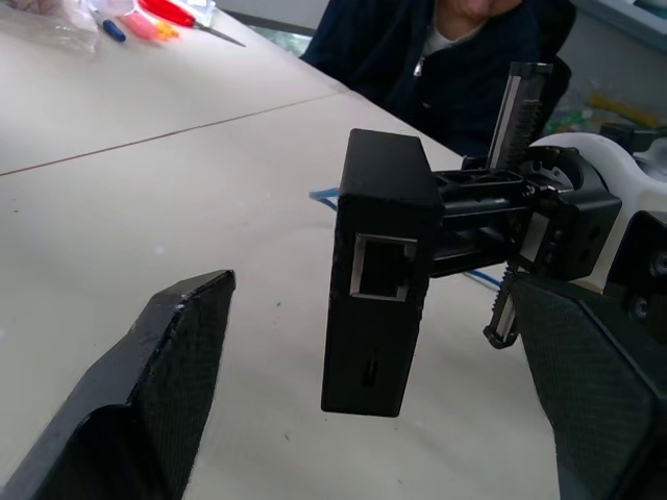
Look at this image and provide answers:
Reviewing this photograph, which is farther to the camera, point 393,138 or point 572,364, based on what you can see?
point 393,138

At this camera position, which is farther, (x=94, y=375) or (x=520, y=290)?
(x=520, y=290)

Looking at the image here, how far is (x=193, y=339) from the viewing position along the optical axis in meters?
0.076

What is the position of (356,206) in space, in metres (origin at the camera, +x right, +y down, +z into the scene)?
(0.005, -0.009, 0.085)

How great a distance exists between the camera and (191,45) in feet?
1.866

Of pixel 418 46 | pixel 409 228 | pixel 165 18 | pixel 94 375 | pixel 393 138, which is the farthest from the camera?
pixel 418 46

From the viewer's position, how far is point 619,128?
155 millimetres

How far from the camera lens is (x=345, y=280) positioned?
9.2 centimetres

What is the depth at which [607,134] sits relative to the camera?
156 mm

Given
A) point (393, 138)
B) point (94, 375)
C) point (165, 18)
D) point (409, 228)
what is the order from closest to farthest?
point (94, 375) < point (409, 228) < point (393, 138) < point (165, 18)

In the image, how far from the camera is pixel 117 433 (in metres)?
0.057

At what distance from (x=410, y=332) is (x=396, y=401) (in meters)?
0.022

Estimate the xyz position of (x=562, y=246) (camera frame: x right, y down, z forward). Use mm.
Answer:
(72, -2, 129)

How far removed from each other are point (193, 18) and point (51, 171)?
1.504 ft

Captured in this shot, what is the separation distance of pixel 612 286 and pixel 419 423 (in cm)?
12.3

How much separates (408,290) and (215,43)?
0.658m

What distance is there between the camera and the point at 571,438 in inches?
2.92

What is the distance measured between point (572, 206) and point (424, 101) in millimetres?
759

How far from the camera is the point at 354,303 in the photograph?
94mm

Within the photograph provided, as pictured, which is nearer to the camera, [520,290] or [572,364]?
[572,364]

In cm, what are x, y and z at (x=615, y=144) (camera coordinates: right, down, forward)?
(9.8, -3.8, 14.2)

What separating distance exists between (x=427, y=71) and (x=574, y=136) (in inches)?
28.39

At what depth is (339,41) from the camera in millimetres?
784
